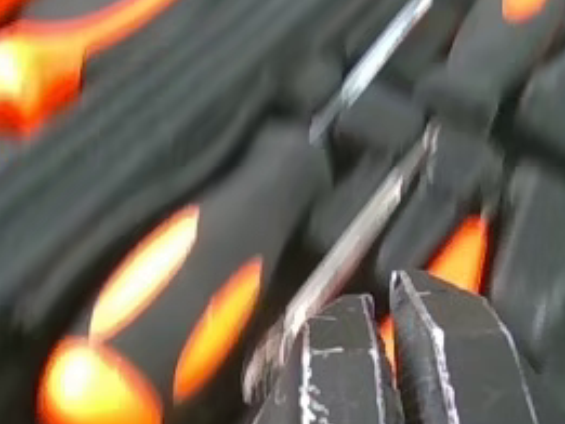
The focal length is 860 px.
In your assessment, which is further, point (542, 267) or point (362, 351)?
point (542, 267)

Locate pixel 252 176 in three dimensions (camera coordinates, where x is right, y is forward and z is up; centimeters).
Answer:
(-0.6, 16.9, 0.7)

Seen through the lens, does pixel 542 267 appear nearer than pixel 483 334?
No

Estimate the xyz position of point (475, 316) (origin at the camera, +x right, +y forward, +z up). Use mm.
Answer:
(18, 77, -10)

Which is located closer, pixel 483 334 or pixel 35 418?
pixel 483 334

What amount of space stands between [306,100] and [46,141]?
0.06 metres

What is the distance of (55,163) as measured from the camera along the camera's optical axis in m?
0.15

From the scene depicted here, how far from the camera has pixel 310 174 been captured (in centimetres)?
17.3

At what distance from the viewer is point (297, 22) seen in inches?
7.93

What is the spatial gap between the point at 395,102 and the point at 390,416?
13.6cm

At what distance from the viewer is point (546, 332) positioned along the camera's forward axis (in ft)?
0.53

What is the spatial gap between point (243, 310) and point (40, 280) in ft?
0.11

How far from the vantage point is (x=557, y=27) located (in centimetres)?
23.5

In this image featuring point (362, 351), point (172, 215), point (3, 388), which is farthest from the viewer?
point (172, 215)

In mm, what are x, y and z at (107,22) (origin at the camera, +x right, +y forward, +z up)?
(-37, 187, 40)

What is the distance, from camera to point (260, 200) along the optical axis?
0.537 ft

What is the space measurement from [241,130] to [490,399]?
0.393 ft

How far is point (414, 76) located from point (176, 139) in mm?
71

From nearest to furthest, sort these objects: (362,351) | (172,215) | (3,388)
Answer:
(362,351) → (3,388) → (172,215)

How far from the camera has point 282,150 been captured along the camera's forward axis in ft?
0.58

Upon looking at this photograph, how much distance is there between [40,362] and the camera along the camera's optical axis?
0.446ft

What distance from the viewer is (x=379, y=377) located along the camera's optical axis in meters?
0.07
